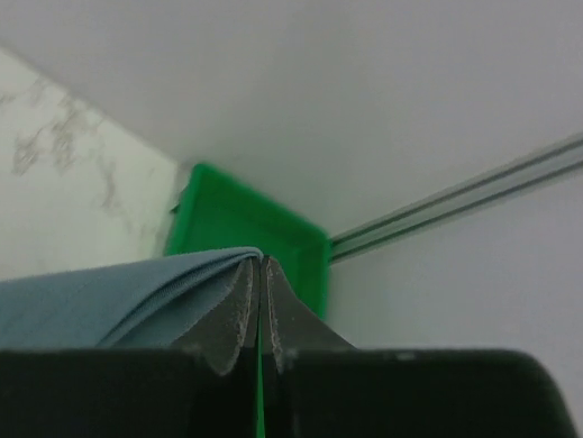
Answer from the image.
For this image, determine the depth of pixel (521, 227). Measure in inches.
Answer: 19.3
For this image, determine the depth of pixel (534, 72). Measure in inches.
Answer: 16.4
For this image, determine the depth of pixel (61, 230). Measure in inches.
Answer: 18.8
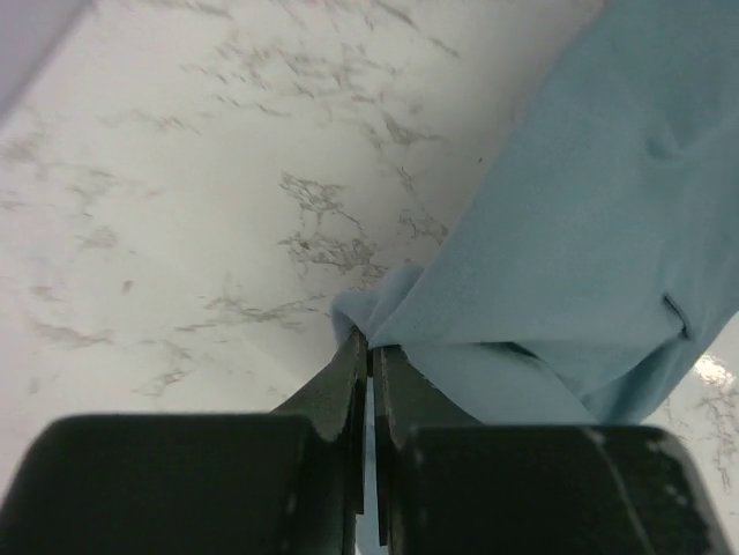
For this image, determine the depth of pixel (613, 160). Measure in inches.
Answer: 8.1
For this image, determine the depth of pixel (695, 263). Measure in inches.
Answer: 10.6
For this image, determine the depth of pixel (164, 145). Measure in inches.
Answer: 14.1
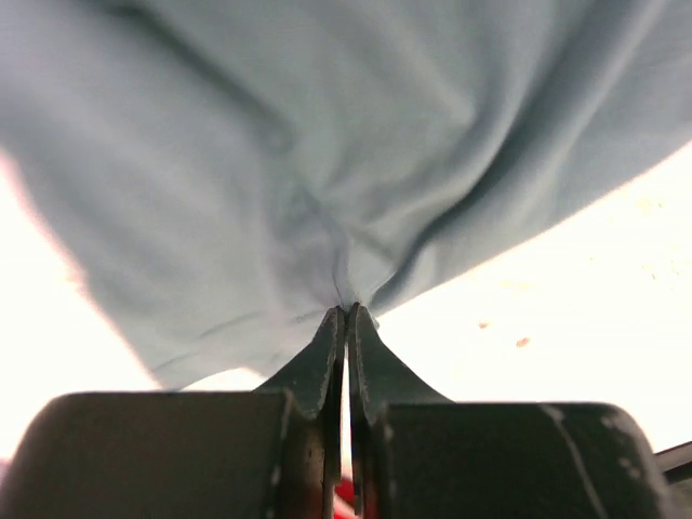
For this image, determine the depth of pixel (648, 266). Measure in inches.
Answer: 7.9
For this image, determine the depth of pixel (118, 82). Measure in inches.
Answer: 6.6
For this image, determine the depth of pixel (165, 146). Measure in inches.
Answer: 7.1
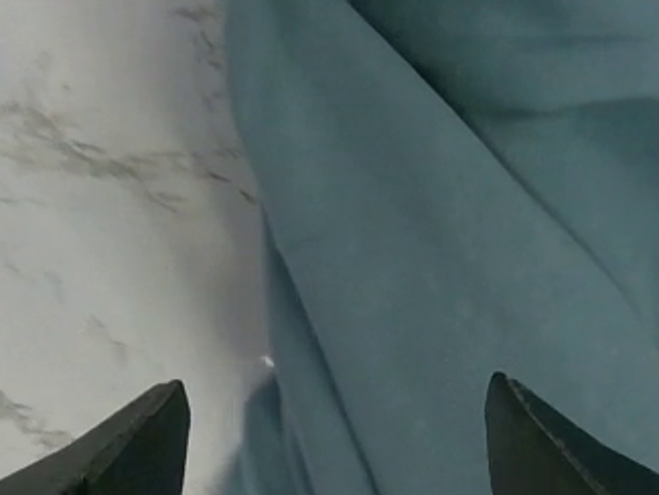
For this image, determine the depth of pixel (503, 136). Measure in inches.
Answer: 10.2
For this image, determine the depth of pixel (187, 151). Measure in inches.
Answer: 10.9
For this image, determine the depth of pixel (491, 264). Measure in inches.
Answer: 9.2
